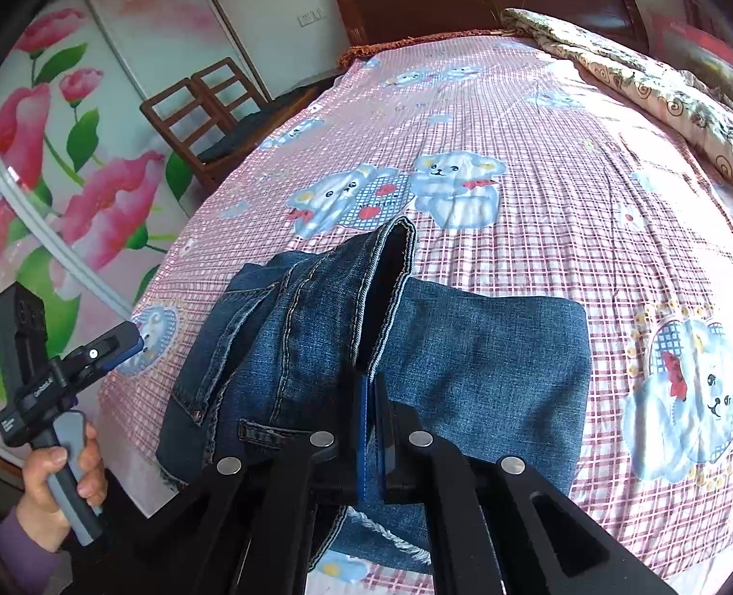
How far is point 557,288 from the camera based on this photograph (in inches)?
7.79

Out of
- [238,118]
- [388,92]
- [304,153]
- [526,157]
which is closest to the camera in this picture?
[526,157]

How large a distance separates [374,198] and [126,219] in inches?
49.35

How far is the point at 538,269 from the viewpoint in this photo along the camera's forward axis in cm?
21.3

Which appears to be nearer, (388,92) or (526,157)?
(526,157)

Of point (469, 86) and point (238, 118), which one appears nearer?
point (469, 86)

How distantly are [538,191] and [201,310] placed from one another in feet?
1.349

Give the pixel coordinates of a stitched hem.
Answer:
(397, 285)

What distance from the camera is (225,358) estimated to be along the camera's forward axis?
0.202 m

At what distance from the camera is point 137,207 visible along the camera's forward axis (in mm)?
1001

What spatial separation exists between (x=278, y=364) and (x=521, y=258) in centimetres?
20.4

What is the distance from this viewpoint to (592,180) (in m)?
0.254

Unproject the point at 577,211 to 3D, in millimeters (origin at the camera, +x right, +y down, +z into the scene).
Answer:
(212, -89, 235)

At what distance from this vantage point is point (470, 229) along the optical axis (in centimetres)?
26.3

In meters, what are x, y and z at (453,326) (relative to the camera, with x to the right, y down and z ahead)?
(0.056, 0.018, 0.186)

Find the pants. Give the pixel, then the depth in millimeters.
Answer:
[466, 372], 173 millimeters

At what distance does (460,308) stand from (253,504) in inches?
6.46

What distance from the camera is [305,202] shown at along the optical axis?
0.388 meters

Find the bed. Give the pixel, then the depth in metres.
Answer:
(538, 218), 0.245 metres

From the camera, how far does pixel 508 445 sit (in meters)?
0.142
